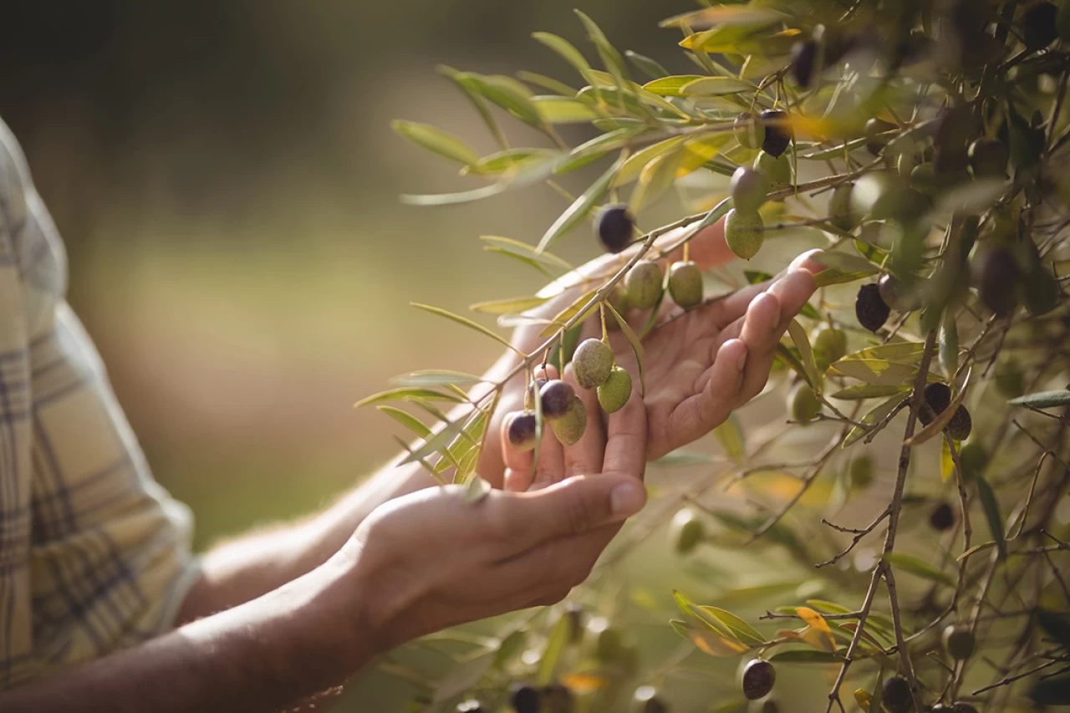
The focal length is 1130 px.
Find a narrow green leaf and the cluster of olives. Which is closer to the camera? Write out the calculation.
Narrow green leaf: at (407, 396), depth ≈ 48.9 cm
Cluster of olives: at (756, 178), depth ≈ 43.3 cm
Depths: 43.3 < 48.9
Closer: cluster of olives
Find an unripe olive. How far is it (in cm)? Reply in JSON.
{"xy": [1000, 281], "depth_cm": 36.6}
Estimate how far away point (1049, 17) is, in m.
0.41
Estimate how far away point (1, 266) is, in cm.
72.8
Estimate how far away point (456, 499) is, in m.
0.48
